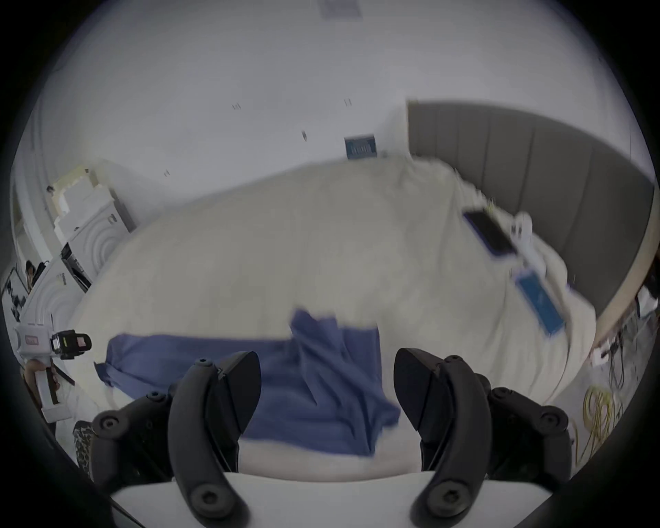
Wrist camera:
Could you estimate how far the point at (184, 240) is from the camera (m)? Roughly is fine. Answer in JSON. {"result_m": 0.58}
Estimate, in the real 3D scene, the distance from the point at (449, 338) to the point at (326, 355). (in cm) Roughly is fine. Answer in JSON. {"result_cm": 17}
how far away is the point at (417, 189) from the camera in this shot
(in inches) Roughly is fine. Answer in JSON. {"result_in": 21}
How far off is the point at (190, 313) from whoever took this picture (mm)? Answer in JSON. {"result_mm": 330}
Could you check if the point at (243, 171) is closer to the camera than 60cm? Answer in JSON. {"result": false}
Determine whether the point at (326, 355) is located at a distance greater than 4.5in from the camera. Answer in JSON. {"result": true}
